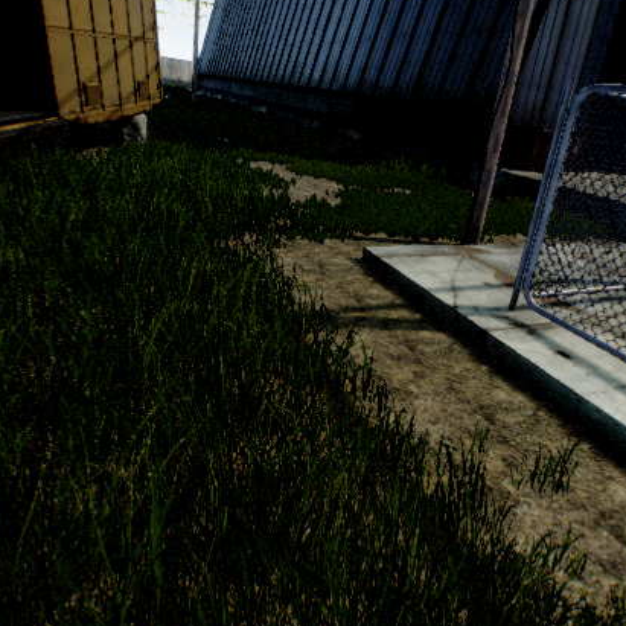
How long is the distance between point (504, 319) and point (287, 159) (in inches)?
386

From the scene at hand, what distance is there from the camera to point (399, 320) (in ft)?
15.5

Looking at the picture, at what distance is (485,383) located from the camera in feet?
12.6

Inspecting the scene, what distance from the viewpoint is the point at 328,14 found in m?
23.8

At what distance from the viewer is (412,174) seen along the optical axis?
13056 millimetres

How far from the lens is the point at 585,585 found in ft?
7.63

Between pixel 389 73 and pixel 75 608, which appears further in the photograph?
pixel 389 73

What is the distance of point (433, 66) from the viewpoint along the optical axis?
51.3 ft

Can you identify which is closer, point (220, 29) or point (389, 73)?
point (389, 73)

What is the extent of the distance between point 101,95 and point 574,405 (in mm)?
10515

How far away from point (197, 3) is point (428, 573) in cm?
3045

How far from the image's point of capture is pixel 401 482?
2.82 metres

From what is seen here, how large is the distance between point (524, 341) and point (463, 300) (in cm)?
87

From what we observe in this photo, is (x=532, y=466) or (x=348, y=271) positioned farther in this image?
(x=348, y=271)

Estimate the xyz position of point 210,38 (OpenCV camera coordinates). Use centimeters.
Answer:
(-1041, -2846, 4834)

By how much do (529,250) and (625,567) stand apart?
9.17 feet

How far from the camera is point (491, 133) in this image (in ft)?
21.9

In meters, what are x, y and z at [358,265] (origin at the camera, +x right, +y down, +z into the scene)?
(0.60, -0.62, 6.08)

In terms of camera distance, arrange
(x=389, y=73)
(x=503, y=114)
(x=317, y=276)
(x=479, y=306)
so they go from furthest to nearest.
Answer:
(x=389, y=73) → (x=503, y=114) → (x=317, y=276) → (x=479, y=306)

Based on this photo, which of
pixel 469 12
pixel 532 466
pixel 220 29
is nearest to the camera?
pixel 532 466

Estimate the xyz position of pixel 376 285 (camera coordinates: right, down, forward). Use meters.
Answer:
(0.75, -0.34, 5.52)

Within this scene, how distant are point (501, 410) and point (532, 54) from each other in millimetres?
13559

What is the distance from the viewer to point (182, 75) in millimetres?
66610
